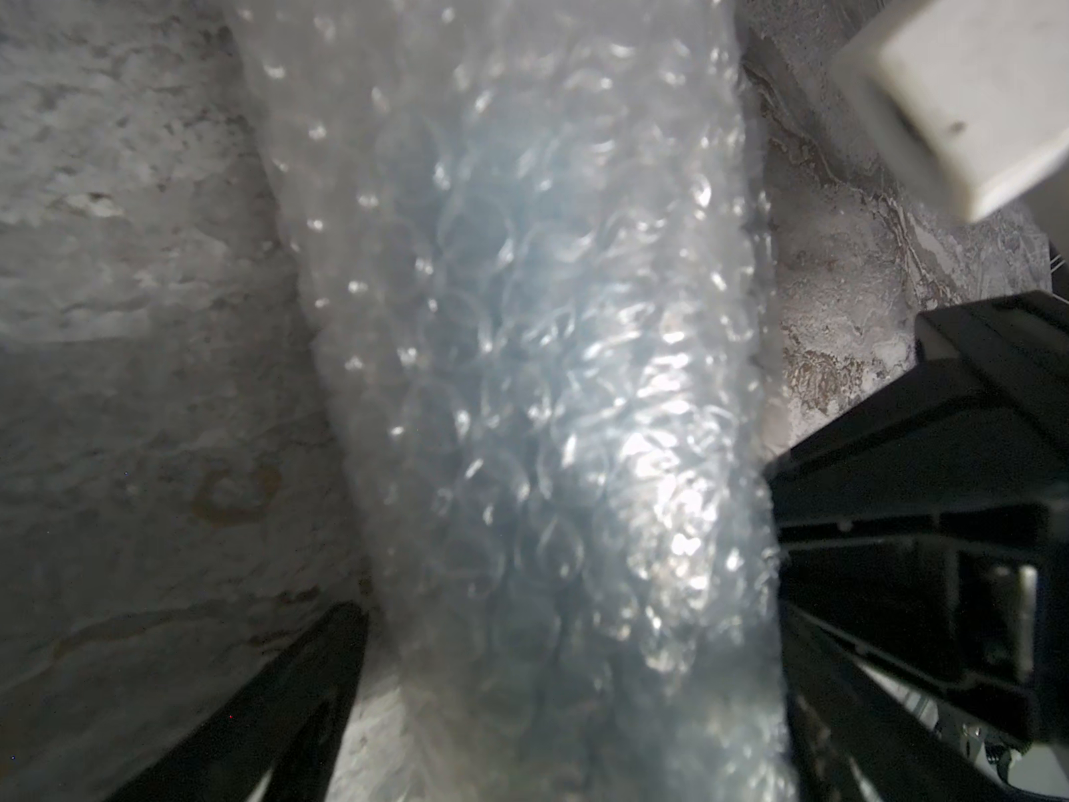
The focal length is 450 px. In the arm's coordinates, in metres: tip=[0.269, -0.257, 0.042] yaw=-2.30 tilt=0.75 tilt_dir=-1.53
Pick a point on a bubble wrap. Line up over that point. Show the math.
Bubble wrap: pixel (510, 160)
Going straight down, the gripper lands at: (504, 586)
Gap right in the image: about -0.028 m
Gap up in the image: about 0.077 m
Image right, in the arm's axes = (cos(yaw), sin(yaw)) = (cos(-2.30), sin(-2.30)) = (-0.666, -0.746)
Image up, in the arm's axes = (-sin(yaw), cos(yaw)) = (0.746, -0.666)
Move = gap right * image right + gap up * image up = -0.028 * (-0.666, -0.746) + 0.077 * (0.746, -0.666) = (0.076, -0.030) m
New position = tip + move = (0.269, -0.257) + (0.076, -0.030) = (0.345, -0.287) m
Distance to move = sqrt(0.076^2 + (-0.030)^2) = 0.082 m
Lined up before moving (within 0.02 m)? 0.082 >= 0.02, so no
